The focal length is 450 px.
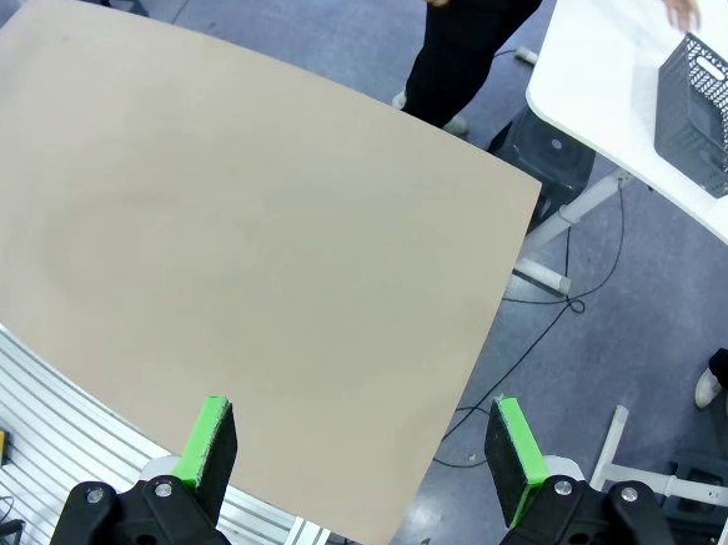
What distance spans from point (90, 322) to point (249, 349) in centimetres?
24.1

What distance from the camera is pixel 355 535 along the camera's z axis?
527 mm

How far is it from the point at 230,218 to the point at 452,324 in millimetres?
343

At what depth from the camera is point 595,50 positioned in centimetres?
78.2

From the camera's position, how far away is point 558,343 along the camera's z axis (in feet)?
5.06

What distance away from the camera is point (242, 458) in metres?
0.54

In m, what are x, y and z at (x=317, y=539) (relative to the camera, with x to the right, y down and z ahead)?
(-0.075, 0.431, 0.640)

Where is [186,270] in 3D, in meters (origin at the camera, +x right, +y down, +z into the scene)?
(-0.245, -0.004, 0.592)

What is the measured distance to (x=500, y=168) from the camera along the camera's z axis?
679 millimetres

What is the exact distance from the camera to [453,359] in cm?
59.7

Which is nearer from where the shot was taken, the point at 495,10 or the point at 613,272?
the point at 495,10

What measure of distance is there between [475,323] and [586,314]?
1.19 m

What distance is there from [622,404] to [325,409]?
1.45 m

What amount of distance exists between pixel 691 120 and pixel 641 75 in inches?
9.01

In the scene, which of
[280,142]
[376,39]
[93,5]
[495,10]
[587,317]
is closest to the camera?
[280,142]

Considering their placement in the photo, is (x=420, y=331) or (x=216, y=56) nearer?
(x=420, y=331)

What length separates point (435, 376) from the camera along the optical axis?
0.59 metres

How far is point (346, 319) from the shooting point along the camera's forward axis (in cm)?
59.7

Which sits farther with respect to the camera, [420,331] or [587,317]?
[587,317]

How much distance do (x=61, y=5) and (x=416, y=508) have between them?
1775 mm

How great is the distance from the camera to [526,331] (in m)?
1.54

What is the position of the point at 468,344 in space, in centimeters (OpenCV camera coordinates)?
(14.4, 9.9, 60.4)

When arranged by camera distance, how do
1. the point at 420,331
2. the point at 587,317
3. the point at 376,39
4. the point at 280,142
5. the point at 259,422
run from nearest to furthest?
the point at 259,422 → the point at 420,331 → the point at 280,142 → the point at 587,317 → the point at 376,39
